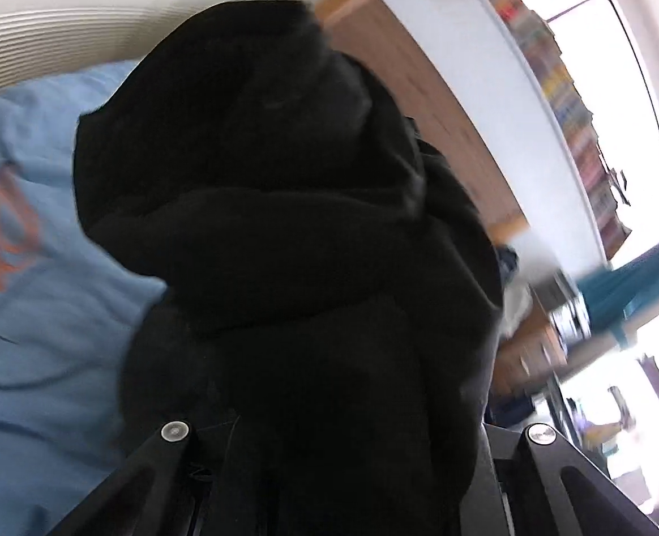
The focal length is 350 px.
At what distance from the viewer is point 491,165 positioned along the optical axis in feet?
5.20

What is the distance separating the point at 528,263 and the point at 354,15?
5.618ft

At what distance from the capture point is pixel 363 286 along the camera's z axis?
0.08 meters

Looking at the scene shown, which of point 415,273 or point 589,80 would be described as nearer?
point 415,273

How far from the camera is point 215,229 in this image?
7.4cm

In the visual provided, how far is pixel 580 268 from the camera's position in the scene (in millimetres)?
1873

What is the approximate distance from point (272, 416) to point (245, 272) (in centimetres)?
3.4

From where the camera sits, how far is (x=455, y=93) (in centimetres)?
143.7

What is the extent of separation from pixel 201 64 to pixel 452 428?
10.7 centimetres

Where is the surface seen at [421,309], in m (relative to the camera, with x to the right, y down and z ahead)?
(0.021, 0.010, 0.078)

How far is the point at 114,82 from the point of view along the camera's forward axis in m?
0.41

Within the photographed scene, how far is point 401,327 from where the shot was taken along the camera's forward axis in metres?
0.08

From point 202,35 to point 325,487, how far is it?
0.11 metres

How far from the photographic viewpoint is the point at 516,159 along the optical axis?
1.57 m

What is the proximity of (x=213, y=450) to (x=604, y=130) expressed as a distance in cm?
231.0

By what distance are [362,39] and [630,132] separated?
1.73 metres

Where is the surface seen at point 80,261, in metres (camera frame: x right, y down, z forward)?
(-0.257, -0.002, 0.292)

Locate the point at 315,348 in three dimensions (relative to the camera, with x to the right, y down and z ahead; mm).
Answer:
(-3, 18, 76)

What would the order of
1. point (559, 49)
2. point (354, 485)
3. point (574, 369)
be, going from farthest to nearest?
point (574, 369)
point (559, 49)
point (354, 485)

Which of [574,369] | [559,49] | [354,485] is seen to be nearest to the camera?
[354,485]

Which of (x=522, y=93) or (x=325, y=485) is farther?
(x=522, y=93)

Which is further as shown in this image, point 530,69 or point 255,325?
point 530,69

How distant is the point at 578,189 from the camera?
1.59 m
